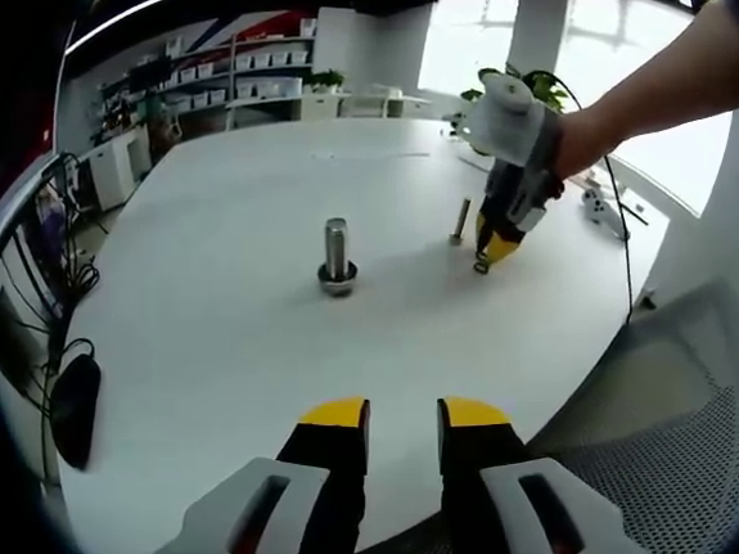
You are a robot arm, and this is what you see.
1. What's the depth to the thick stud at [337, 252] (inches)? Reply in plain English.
The depth is 8.8 inches.
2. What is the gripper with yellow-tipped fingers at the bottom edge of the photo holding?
Nothing
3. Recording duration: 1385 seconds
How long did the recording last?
The recording lasted 1385 seconds.
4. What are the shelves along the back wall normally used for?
Storing things
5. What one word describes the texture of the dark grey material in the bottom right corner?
Mesh
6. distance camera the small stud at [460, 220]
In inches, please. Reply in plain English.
Roughly 12.0 inches from the viewpoint.
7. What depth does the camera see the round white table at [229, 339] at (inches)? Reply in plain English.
That's 8.0 inches.
